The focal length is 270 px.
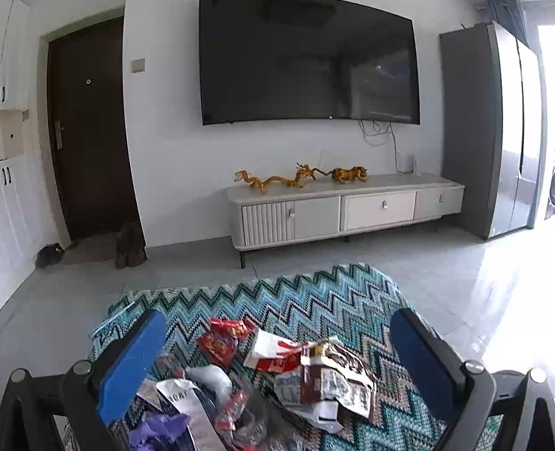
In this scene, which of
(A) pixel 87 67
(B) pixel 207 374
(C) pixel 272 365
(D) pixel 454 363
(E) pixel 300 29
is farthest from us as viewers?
(A) pixel 87 67

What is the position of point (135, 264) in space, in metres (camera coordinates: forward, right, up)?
(1.580, -0.932, -0.250)

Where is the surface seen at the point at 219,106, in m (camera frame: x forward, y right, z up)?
(1.405, -0.332, 0.681)

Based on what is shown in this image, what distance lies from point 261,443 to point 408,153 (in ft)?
6.99

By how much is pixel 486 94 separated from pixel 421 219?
44.93 inches

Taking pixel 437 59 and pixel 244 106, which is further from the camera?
pixel 437 59

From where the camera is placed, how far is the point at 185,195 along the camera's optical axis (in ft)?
5.23

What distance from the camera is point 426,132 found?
73.49 inches

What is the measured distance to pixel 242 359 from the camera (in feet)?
1.21

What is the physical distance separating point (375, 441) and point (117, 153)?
2379 millimetres

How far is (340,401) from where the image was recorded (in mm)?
247

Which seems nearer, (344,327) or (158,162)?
(344,327)

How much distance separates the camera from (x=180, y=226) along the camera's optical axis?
1.66 m

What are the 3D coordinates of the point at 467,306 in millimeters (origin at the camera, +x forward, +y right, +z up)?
(1033, 933, -394)

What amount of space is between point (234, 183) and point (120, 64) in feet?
4.93

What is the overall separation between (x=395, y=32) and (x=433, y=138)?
3.102 feet

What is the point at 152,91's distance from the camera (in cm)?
133.4

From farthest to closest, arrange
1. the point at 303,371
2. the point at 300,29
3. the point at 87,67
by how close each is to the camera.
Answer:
the point at 87,67 > the point at 300,29 > the point at 303,371

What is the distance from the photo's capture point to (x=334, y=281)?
55.0 cm

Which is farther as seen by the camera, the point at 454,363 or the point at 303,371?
the point at 303,371

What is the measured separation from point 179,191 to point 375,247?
130.0 centimetres

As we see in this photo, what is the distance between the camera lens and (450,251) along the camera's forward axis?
5.099 feet

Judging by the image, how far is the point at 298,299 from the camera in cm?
50.7
